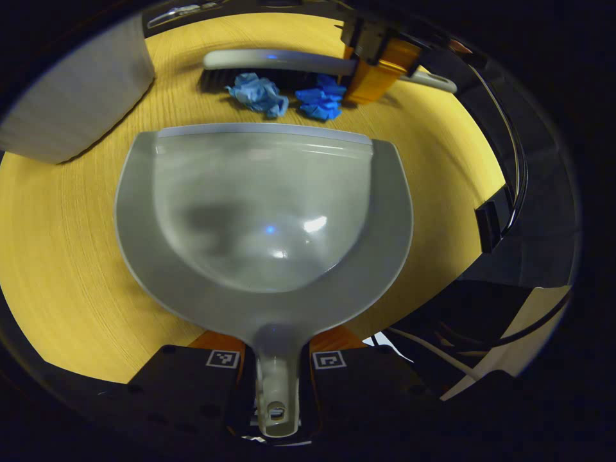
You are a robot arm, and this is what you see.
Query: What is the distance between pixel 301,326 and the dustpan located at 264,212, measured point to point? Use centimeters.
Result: approximately 9.6 cm
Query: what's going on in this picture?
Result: a gripper is holding a grey dustpan over a yellow wood-look surface, with a brush and some crumpled blue scraps just beyond it.
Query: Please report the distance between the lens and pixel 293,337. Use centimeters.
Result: approximately 10.3 cm
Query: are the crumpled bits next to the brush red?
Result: no, the crumpled bits by the brush are blue.
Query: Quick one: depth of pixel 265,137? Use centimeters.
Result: approximately 14.8 cm
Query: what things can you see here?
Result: a grey dustpan, a long-handled brush, two crumpled blue scraps, a white container, some cables and orange-and-black gripper parts.
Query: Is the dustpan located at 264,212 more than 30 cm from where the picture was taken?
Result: no
